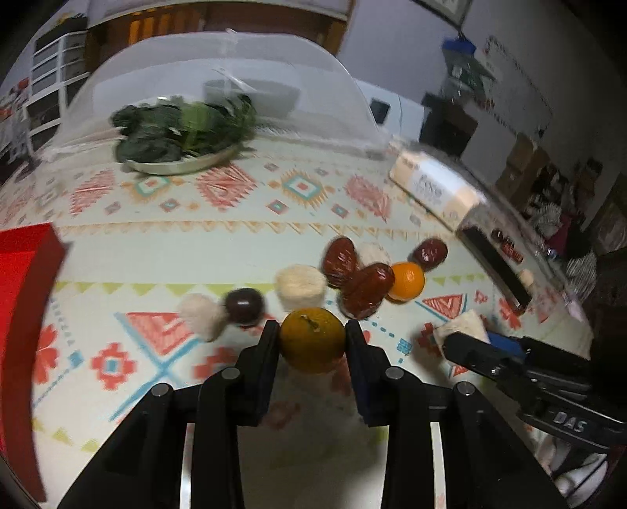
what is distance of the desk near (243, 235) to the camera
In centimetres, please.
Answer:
20.6 cm
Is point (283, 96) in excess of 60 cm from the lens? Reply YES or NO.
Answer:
NO
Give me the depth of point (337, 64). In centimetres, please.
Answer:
33.2 cm
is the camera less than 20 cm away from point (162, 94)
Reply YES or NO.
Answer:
NO
